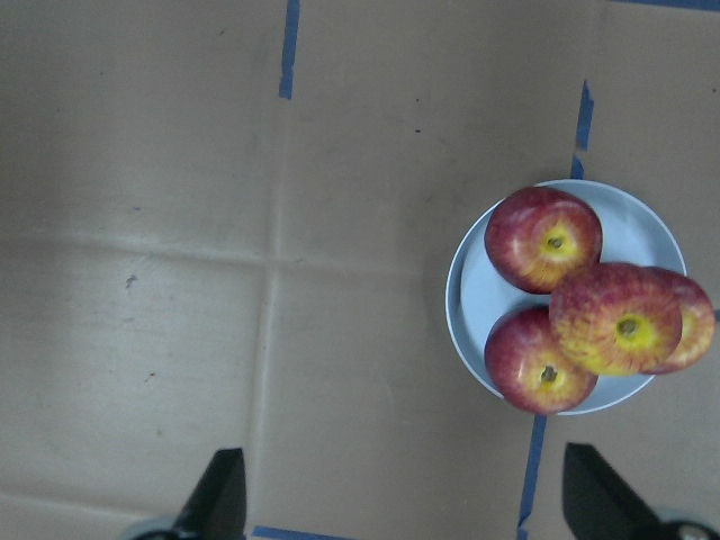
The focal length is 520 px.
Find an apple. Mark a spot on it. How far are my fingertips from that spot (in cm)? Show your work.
Where the fingertips would meet: pixel (402, 462), depth ≈ 16.0 cm
Apple: pixel (543, 233), depth ≈ 34.7 cm
Ahead = object depth − fingertip depth = 34.7 − 16.0 = 18.7 cm
Right of the fingertips ≈ 10.7 cm
Down from the fingertips ≈ -8.2 cm
Straight-line distance = √(ahead² + right² + down²) = √(18.7² + 10.7² + (-8.2)²) = 23.1 cm
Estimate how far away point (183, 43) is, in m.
0.42
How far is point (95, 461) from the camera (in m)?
0.46
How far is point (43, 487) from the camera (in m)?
0.46
